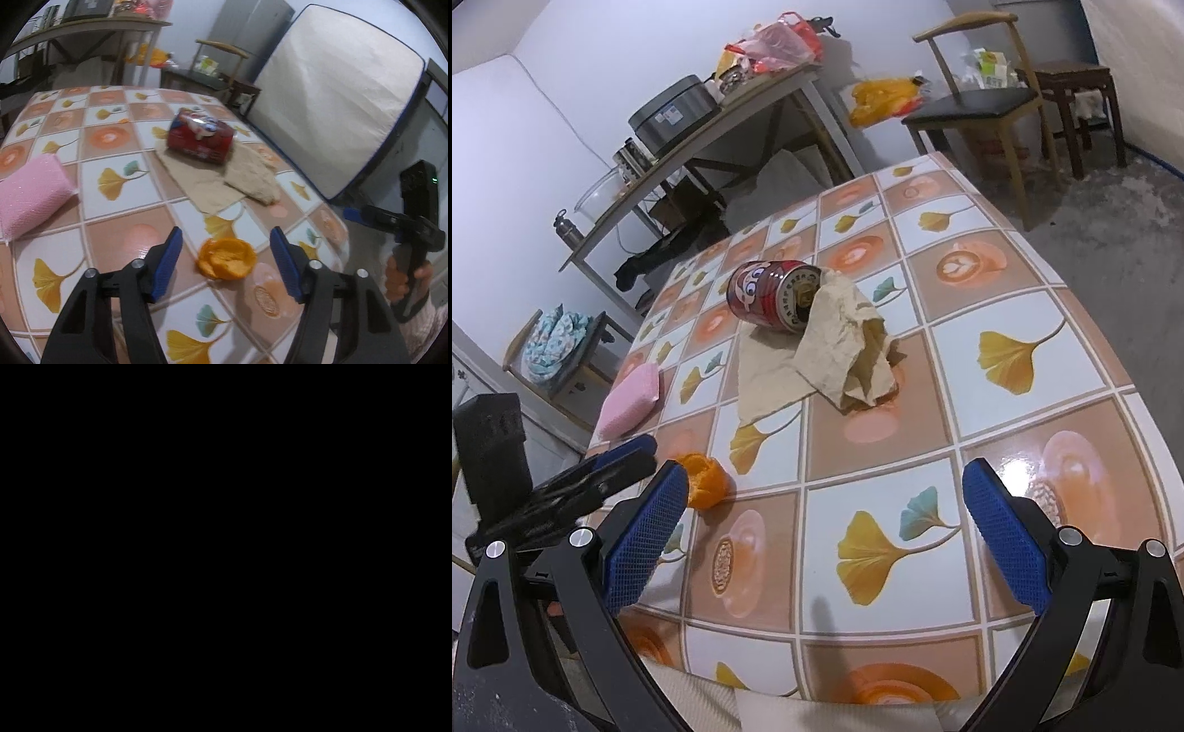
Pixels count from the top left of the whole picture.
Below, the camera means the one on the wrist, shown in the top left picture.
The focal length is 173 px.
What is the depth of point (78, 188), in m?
0.151
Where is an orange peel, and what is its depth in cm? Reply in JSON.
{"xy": [227, 259], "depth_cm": 15.0}
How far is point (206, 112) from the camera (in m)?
0.422
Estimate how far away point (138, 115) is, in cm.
30.1
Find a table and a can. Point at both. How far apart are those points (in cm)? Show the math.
Table: at (112, 196), depth ≈ 16.8 cm
Can: at (202, 140), depth ≈ 23.1 cm
Gap across the image ≈ 12.3 cm
Depth gap = 23.1 - 16.8 = 6.3 cm
Distance = √(gap across the image² + depth gap²) = √(12.3² + 6.3²) = 13.8 cm
